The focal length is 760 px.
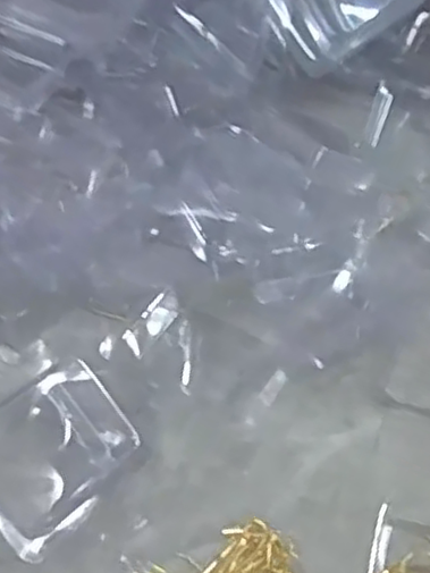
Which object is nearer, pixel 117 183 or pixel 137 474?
pixel 137 474

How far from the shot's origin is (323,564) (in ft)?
1.108

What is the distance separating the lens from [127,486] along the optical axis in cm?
37.5

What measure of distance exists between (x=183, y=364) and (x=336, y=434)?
9.3 centimetres

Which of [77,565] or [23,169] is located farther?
[23,169]

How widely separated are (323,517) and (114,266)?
0.631ft

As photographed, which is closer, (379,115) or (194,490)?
(194,490)

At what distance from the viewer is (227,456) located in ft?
1.241

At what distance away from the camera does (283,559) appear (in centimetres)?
33.2

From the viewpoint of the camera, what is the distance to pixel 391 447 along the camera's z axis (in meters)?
0.371

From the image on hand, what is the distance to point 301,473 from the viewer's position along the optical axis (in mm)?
368

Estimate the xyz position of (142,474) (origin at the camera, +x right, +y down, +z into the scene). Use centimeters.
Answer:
(-3.6, 9.4, 37.8)

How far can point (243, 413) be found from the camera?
0.393 meters

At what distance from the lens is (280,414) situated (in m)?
0.391

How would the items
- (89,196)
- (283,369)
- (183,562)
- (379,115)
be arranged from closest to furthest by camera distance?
(183,562) → (283,369) → (89,196) → (379,115)

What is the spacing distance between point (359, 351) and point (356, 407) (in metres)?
0.035

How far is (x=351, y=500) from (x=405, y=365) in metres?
0.083

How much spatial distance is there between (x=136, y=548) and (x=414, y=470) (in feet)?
0.453

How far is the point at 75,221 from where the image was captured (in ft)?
1.482

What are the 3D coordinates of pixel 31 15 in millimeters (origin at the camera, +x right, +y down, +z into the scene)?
(-105, -155, 452)

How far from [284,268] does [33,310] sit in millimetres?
146

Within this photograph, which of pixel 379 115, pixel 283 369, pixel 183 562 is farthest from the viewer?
pixel 379 115

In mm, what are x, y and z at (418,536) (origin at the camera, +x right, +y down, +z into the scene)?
(93, 114, 338)
